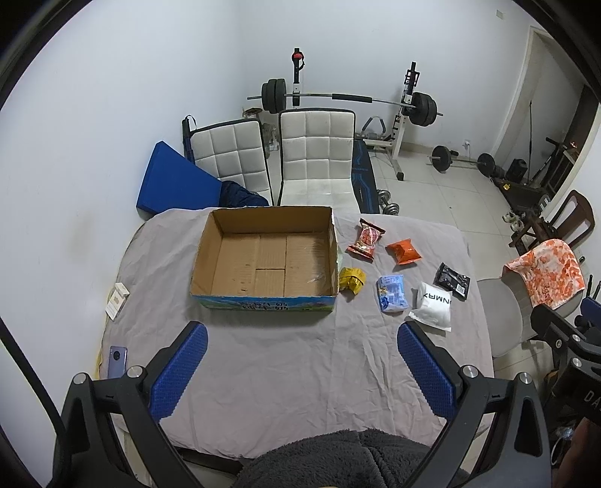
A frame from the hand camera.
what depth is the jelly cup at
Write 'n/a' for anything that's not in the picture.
n/a

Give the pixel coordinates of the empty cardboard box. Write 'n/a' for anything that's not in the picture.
(210, 259)

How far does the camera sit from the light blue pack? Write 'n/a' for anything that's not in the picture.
54.5 centimetres

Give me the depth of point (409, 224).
69.2 centimetres

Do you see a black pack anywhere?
yes

